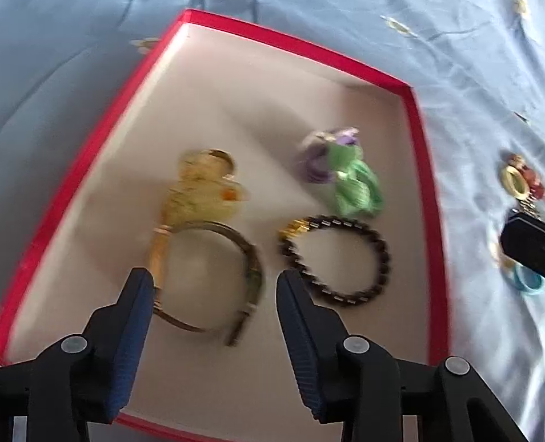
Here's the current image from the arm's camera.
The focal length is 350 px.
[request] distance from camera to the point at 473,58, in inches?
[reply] 16.3 inches.
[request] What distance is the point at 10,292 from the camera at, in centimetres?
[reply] 11.4 centimetres.
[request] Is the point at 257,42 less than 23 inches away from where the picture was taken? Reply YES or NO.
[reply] YES.
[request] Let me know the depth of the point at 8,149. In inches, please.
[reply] 6.2 inches.
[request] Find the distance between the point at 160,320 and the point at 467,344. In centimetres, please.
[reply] 18.7 centimetres.
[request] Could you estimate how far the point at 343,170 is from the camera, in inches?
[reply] 8.5 inches.
